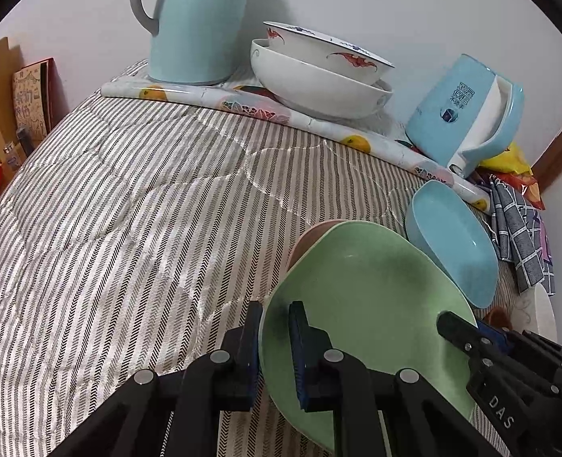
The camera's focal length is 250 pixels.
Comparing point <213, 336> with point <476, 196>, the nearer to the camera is point <213, 336>.
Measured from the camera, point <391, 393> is 6.0 cm away.
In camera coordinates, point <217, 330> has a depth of 13.4 cm.
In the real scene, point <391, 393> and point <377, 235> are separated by 11.3 cm, point to point.
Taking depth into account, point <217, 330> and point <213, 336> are 0.4 cm apart.
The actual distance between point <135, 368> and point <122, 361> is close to 1.0 cm.
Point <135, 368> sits 10.5 cm from the camera.
